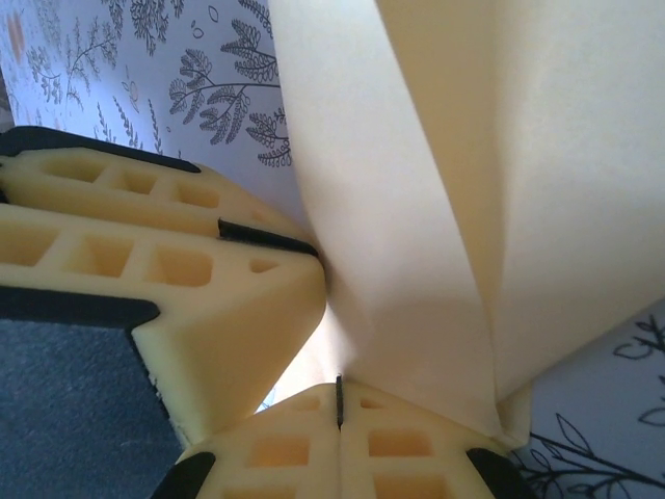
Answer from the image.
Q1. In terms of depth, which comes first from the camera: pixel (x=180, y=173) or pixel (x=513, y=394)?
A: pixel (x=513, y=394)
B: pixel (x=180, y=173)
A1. A

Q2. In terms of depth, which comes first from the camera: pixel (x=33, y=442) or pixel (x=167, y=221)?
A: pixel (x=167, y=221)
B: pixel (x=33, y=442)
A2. B

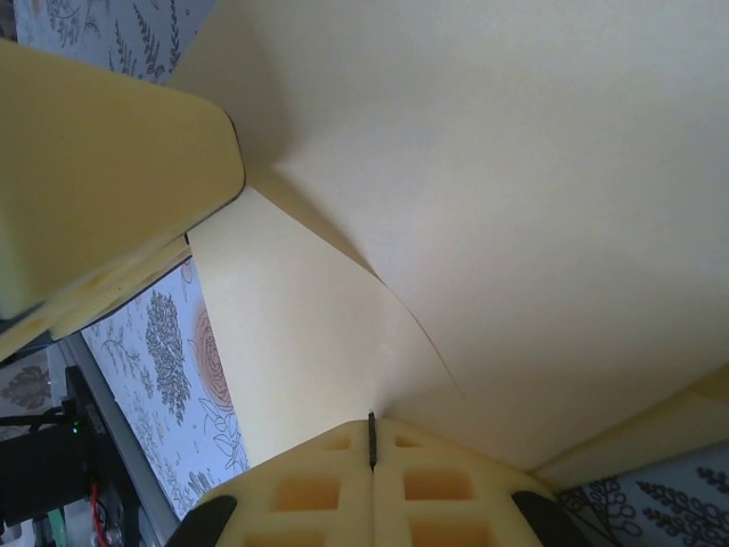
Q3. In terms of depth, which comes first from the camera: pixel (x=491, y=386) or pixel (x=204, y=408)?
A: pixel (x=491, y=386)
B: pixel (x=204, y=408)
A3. A

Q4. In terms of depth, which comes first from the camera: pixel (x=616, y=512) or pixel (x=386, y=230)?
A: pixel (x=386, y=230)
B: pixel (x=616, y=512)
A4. B

